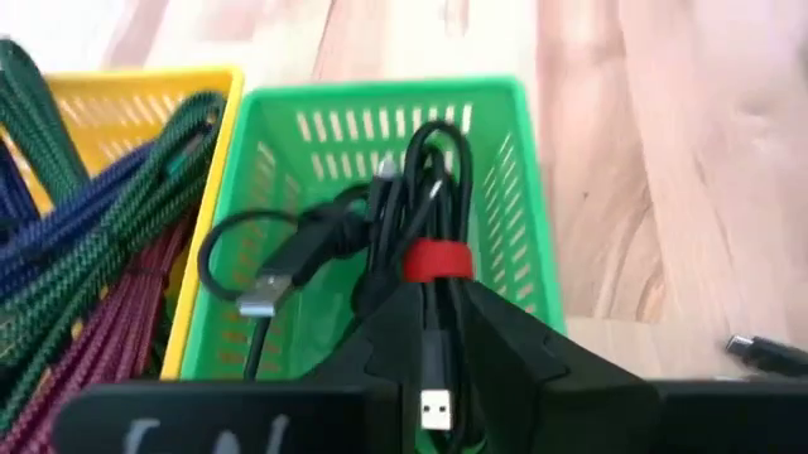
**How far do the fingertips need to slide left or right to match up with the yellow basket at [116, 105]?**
left: 14.3 cm

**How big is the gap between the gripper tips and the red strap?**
4.4 cm

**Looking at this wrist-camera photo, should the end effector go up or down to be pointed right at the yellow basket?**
up

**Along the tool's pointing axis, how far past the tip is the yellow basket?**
9.6 cm

